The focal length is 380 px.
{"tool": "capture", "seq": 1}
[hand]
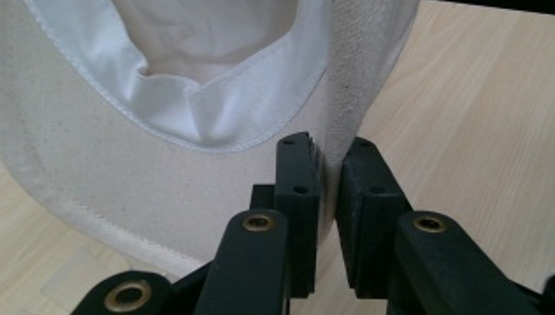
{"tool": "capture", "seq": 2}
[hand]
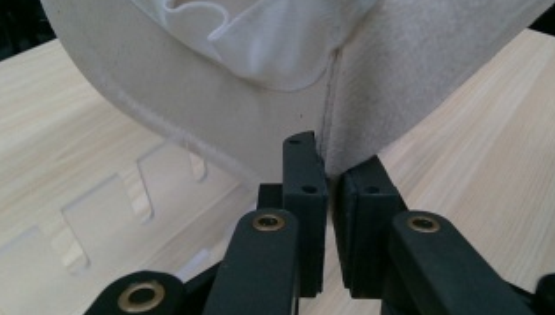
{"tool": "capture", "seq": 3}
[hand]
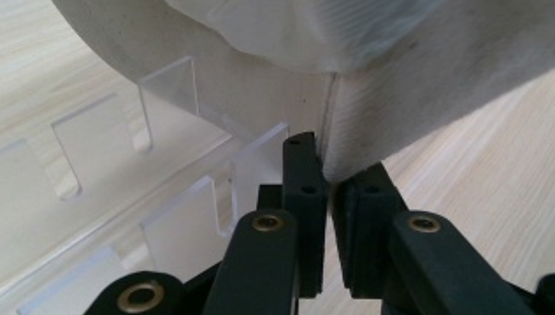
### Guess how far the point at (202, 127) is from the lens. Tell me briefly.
23.3 cm or so.

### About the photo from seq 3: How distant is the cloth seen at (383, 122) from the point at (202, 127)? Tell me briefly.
Around 16.0 cm, point to point.

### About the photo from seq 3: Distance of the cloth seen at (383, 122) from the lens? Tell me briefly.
9.0 cm or so.

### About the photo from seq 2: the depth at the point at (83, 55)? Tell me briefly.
The point at (83, 55) sits about 18.7 cm away.

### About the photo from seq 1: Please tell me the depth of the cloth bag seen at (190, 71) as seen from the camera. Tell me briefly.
Maybe 19.8 cm.

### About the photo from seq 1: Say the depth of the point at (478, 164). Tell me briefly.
Approximately 25.7 cm.

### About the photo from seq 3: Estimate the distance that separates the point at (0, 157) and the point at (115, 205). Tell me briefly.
Just about 6.7 cm.

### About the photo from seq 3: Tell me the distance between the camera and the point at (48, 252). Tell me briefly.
19.3 cm or so.

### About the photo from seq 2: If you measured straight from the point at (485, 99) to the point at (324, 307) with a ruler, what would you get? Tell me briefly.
roughly 23.2 cm

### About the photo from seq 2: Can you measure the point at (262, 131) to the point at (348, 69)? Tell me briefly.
Roughly 9.3 cm.

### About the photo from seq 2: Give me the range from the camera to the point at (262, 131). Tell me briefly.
Maybe 17.6 cm.

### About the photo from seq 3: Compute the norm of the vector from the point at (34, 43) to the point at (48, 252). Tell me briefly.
I get 18.9 cm.

